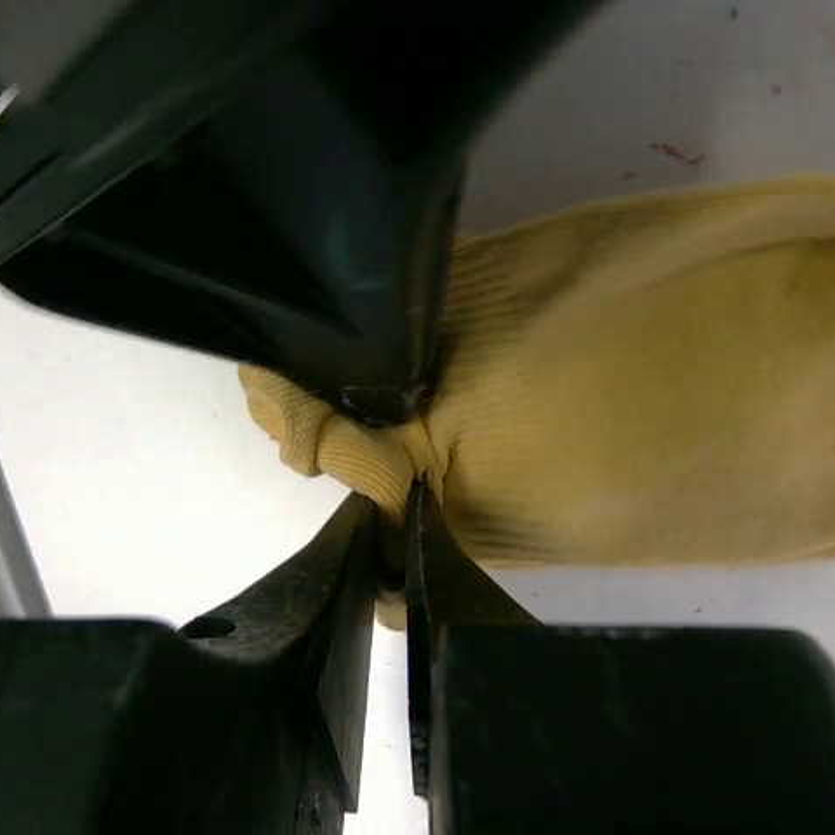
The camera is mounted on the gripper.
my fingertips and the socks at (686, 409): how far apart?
around 6.2 cm

